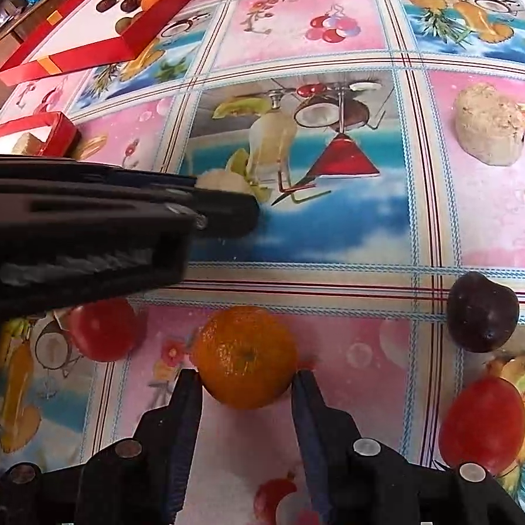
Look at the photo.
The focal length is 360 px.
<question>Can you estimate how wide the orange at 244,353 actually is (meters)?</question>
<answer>0.036</answer>
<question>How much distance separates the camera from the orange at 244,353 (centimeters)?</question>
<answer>11.7</answer>
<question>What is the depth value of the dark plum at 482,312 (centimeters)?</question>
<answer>10.3</answer>
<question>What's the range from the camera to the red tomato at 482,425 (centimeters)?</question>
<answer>8.9</answer>
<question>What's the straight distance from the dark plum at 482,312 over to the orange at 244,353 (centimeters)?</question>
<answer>8.3</answer>
